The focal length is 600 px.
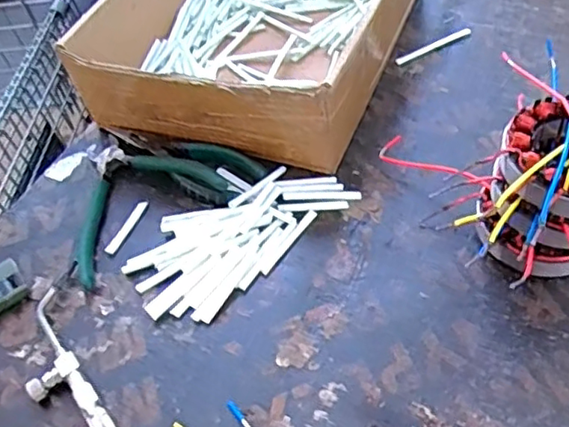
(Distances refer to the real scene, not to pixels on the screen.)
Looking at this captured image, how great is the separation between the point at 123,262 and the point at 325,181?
16.6cm

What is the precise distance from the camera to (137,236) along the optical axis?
47.3 cm

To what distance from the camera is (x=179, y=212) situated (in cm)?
48.2

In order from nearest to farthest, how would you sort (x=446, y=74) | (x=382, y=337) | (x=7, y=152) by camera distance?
(x=382, y=337)
(x=446, y=74)
(x=7, y=152)

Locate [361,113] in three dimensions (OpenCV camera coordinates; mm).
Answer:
(68, -89, 525)

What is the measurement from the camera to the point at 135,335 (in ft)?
1.392

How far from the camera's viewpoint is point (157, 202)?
49.0 centimetres

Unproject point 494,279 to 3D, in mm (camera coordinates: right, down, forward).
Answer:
(145, 45, 408)

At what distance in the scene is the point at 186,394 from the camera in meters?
0.392

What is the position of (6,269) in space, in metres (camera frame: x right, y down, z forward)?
(-0.203, 0.040, 0.462)

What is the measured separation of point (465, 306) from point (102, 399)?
24.0 centimetres

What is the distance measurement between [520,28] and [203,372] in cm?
45.0

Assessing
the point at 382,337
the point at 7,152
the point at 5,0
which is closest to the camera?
the point at 382,337

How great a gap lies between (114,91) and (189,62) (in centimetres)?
7.8

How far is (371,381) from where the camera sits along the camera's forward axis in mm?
379

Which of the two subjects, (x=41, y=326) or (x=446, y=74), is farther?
(x=446, y=74)

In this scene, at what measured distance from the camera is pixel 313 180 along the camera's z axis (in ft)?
1.596

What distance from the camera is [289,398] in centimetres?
37.9

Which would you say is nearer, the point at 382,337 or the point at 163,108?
the point at 382,337

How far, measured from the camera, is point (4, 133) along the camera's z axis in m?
0.937

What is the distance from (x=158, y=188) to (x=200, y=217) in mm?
52

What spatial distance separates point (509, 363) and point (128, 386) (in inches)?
9.48

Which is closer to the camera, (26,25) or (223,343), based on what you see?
(223,343)
